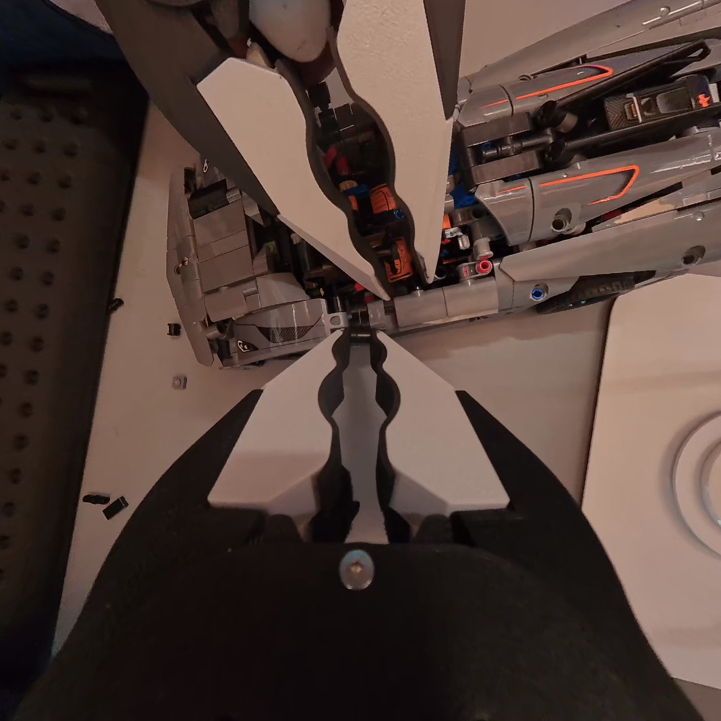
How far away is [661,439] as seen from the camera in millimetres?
175

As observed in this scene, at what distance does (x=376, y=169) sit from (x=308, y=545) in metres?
0.173

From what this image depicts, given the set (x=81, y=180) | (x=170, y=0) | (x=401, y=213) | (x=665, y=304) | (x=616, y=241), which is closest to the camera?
(x=170, y=0)

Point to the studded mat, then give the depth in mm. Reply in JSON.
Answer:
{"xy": [47, 273], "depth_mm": 198}

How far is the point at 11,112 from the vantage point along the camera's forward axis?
205mm

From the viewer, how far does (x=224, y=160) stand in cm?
10.1

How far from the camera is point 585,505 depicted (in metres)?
0.178

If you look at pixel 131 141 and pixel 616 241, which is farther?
pixel 131 141

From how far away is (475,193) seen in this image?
124mm

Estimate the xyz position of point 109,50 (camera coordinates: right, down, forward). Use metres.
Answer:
(-0.155, -0.191, 0.187)

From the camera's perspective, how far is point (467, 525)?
6.0 centimetres

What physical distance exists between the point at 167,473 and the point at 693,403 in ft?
0.843

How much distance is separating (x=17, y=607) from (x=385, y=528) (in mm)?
244

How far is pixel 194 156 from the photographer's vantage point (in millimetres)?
212

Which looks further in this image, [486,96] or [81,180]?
[81,180]

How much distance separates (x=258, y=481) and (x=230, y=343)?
0.116m

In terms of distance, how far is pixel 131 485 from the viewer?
0.688 ft

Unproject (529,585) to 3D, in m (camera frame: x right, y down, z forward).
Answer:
(0.027, 0.036, 0.048)
